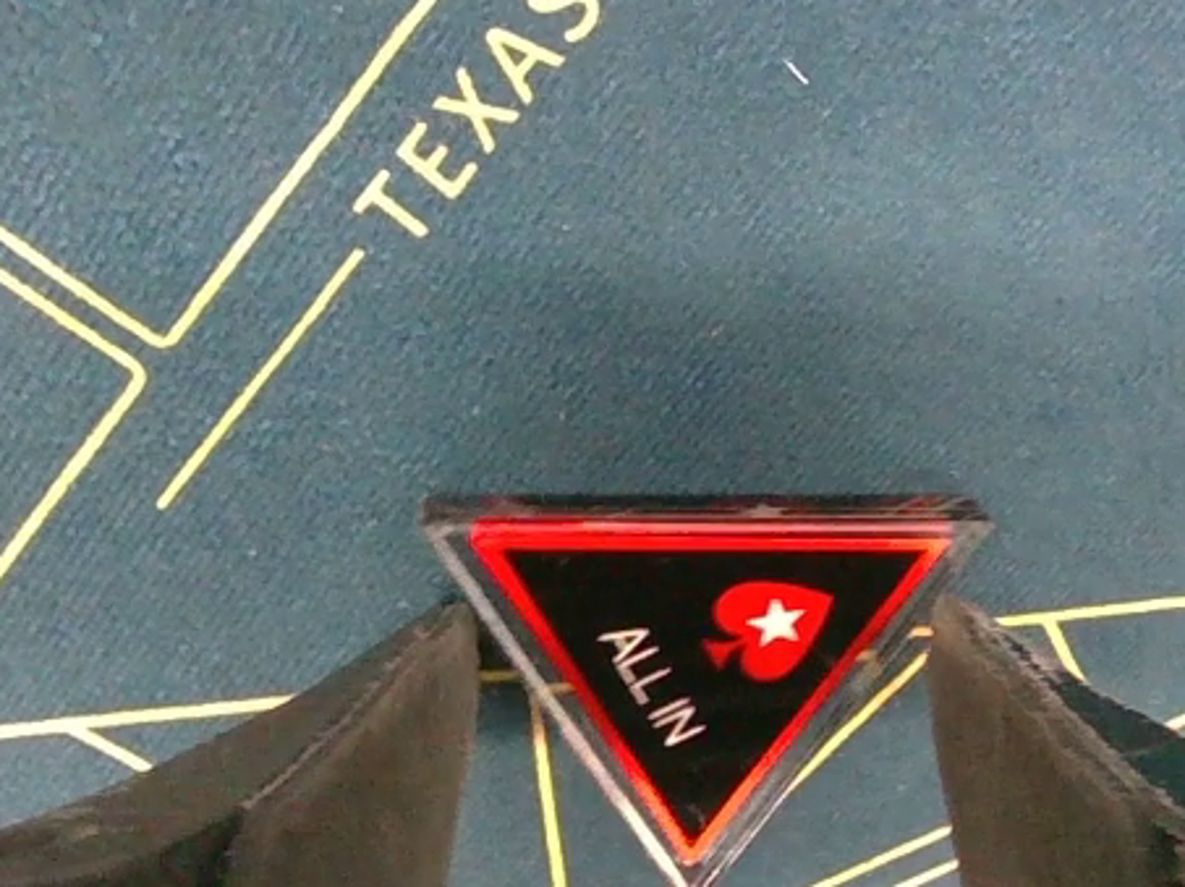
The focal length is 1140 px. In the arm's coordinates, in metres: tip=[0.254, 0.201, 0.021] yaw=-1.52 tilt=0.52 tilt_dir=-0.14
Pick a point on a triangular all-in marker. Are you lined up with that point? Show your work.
Triangular all-in marker: pixel (704, 644)
Going straight down, the gripper lands at: (694, 690)
Error right in the picture ≈ 0.001 m
Error up in the picture ≈ 0.007 m
Picture right, in the arm's axes = (cos(yaw), sin(yaw)) = (cos(-1.52), sin(-1.52)) = (0.051, -0.999)
Picture up, in the arm's axes = (-sin(yaw), cos(yaw)) = (0.999, 0.051)
Move = error right · picture right + error up · picture up = 0.001 · (0.051, -0.999) + 0.007 · (0.999, 0.051) = (0.007, -0.001) m
Goal = tip + move = (0.254, 0.201) + (0.007, -0.001) = (0.261, 0.200) m
Distance to move = √(0.007² + (-0.001)²) = 0.007 m
Lined up (within 0.02 m)? 0.007 < 0.02, so yes
